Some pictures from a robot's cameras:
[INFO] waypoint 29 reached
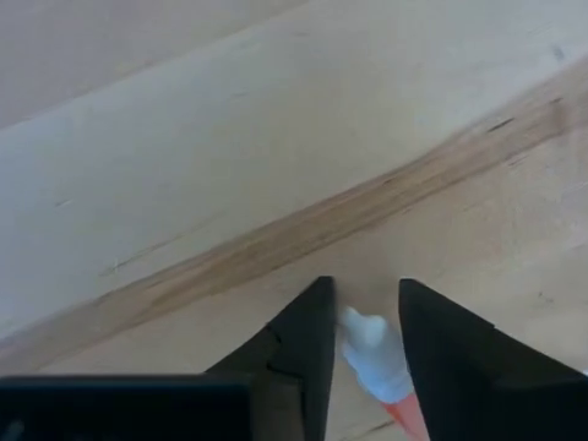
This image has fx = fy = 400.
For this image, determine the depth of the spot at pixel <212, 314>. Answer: approximately 0.100 meters
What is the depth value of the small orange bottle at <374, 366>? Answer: approximately 0.102 meters
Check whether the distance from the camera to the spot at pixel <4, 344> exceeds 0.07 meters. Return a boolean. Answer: true
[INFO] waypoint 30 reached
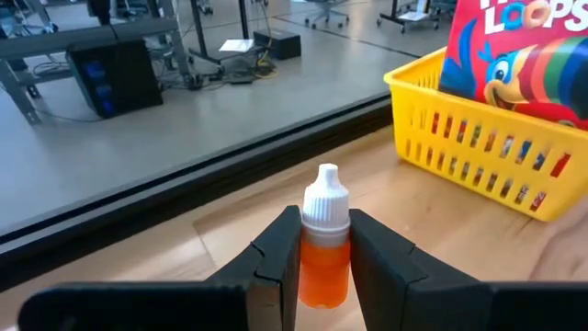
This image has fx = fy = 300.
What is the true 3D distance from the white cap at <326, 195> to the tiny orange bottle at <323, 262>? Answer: approximately 0.022 meters
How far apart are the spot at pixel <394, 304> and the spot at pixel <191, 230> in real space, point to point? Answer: approximately 0.118 meters
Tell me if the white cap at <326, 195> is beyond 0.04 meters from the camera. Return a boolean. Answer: true
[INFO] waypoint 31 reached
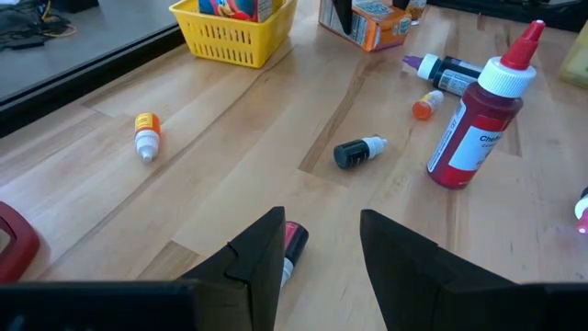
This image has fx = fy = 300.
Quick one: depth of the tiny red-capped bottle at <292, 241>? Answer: approximately 0.184 meters
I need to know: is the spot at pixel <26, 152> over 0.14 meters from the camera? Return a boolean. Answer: true
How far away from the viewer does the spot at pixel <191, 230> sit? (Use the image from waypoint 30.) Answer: approximately 0.155 meters
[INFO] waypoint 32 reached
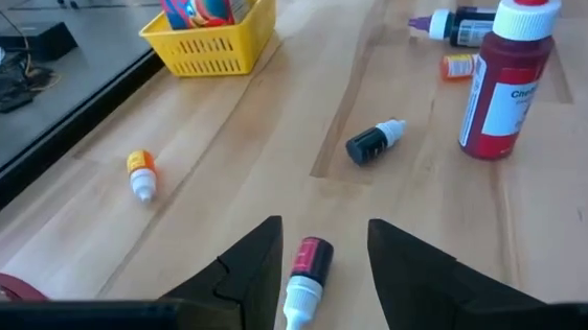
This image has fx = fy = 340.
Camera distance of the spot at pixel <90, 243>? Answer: approximately 0.218 meters
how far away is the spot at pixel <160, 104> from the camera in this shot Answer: approximately 0.314 meters
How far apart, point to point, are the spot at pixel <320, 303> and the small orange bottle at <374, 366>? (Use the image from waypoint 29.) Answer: approximately 0.029 meters
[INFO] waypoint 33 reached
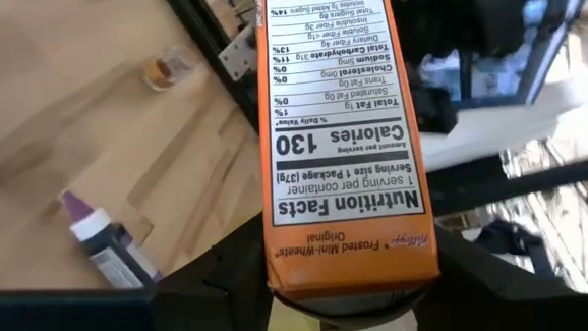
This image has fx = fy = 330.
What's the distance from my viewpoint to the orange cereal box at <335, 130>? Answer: approximately 0.083 meters
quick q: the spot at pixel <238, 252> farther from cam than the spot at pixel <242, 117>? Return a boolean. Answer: false
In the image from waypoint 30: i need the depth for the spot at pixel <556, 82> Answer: approximately 0.129 meters
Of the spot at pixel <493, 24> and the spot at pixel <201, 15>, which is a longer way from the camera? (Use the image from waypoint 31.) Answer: the spot at pixel <493, 24>
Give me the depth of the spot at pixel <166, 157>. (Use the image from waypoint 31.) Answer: approximately 0.236 meters
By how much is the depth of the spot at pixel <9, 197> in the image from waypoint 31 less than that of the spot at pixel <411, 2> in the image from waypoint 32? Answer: 0.160 meters
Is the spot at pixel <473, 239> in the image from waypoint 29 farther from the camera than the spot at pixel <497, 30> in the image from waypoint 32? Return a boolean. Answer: false
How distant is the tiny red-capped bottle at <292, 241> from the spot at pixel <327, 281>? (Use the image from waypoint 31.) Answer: approximately 0.031 meters
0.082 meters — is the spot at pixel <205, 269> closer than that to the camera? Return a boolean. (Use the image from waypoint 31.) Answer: true
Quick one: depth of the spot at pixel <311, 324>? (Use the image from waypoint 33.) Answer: approximately 0.446 meters
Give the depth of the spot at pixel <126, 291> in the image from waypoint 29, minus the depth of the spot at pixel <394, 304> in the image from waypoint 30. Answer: 0.032 meters
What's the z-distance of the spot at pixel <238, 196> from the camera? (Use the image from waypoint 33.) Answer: approximately 0.503 meters
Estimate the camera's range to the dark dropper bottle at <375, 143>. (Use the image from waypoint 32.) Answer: approximately 0.226 meters
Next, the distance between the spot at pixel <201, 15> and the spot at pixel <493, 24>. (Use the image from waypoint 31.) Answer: approximately 0.451 meters
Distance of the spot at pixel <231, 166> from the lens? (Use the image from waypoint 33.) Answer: approximately 0.510 meters
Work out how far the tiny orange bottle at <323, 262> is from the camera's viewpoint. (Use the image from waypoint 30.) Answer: approximately 0.093 meters
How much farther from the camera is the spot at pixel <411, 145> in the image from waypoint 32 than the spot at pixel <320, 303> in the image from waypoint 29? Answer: 0.141 meters
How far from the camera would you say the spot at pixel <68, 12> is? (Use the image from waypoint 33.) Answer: approximately 0.341 meters
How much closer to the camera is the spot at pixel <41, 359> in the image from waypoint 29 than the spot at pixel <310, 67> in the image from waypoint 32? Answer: 0.214 meters
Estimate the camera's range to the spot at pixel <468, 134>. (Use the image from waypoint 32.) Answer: approximately 0.219 meters
